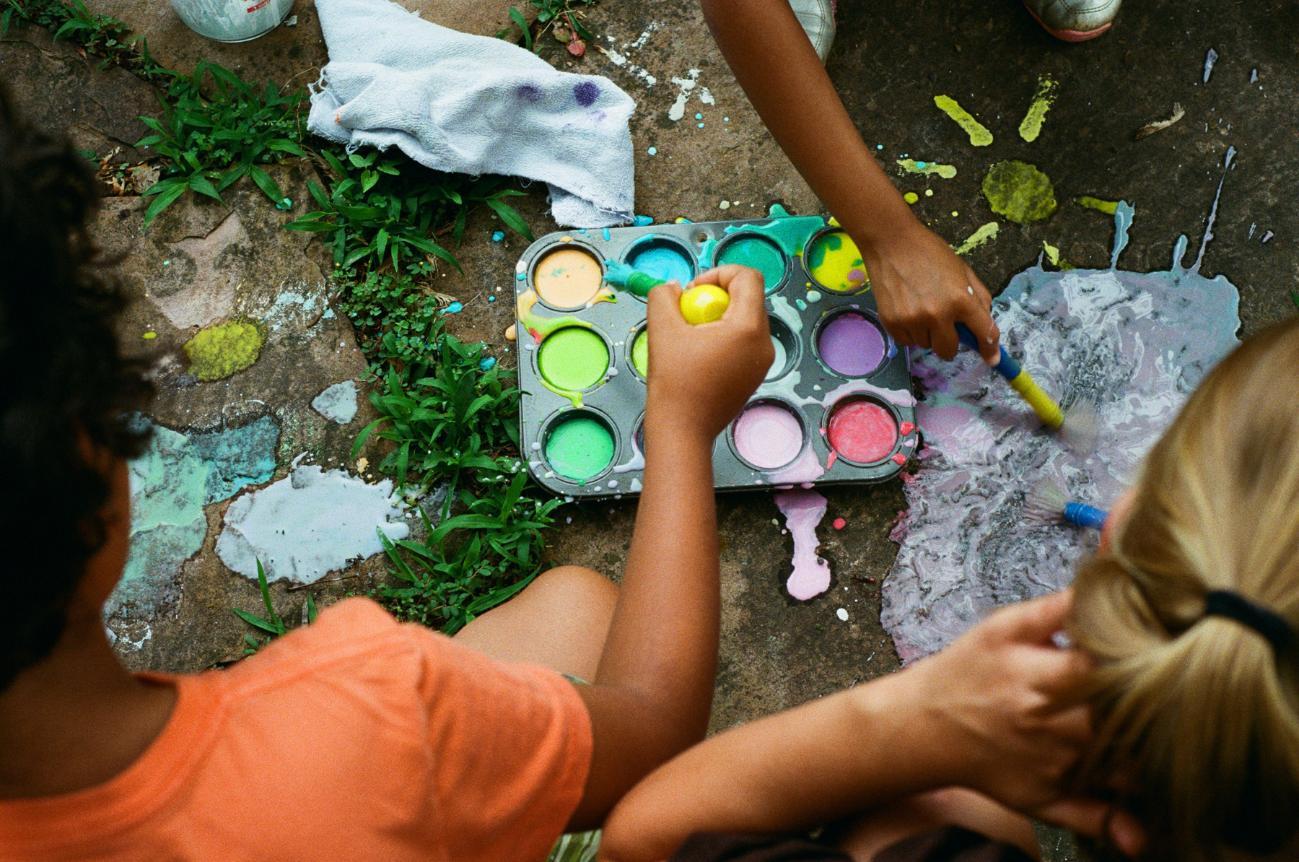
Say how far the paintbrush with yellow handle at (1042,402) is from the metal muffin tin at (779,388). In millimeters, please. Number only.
206
